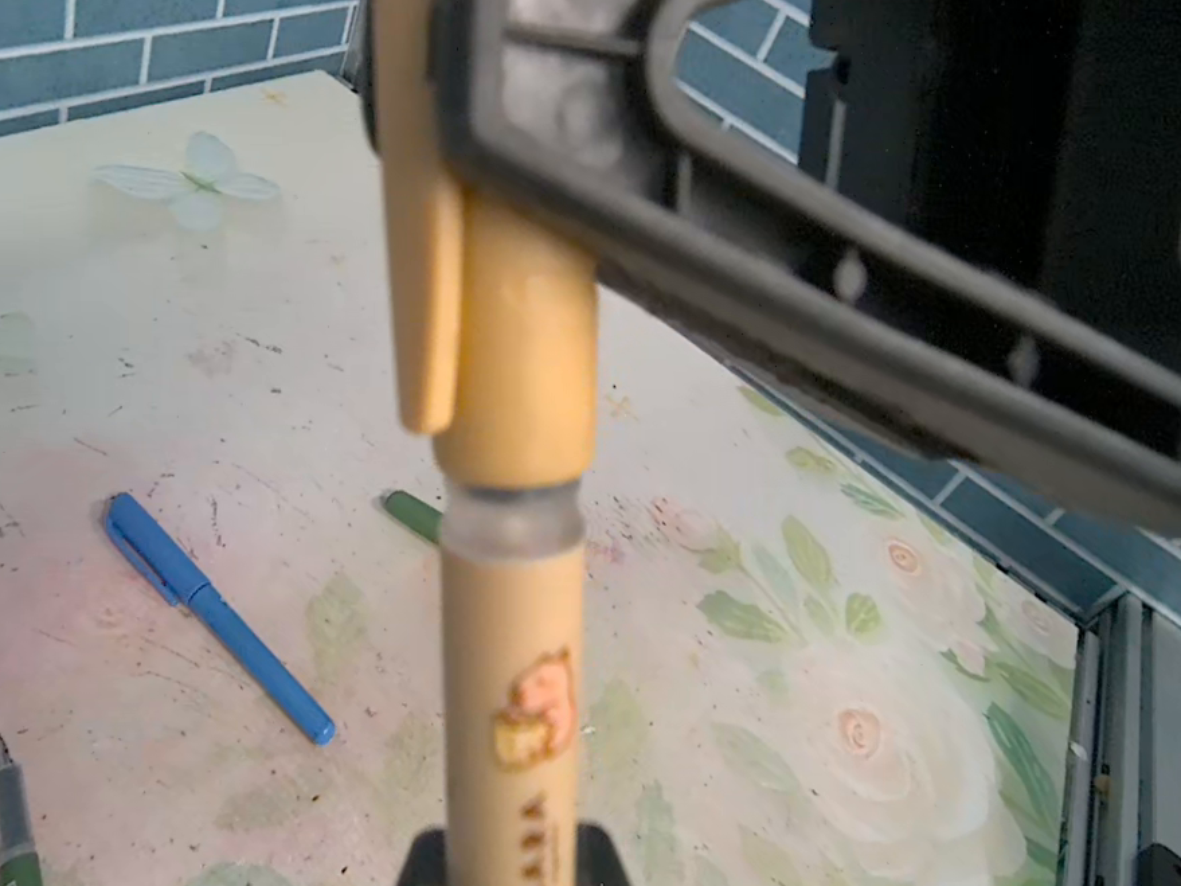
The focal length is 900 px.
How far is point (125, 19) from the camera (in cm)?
58.6
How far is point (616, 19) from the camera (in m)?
0.063
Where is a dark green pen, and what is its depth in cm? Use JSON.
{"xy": [15, 843], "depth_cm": 29.3}
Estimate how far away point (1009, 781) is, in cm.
47.2
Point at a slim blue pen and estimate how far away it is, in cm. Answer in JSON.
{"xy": [157, 557], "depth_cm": 38.2}
